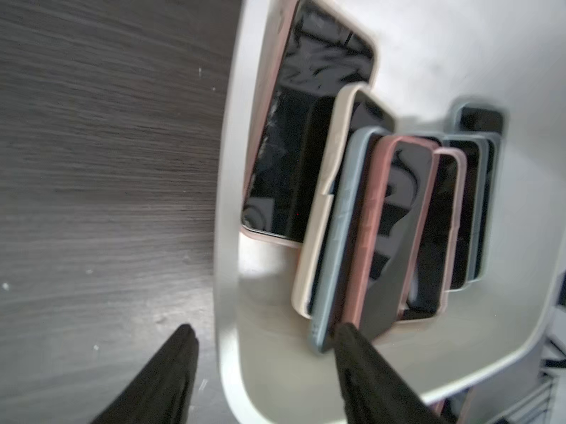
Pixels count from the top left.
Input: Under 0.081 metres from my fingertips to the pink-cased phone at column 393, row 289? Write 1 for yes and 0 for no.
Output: 0
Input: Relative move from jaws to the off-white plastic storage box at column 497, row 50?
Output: right by 0.218 metres, up by 0.109 metres and forward by 0.192 metres
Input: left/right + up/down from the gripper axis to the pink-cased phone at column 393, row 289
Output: right by 0.102 metres and down by 0.049 metres
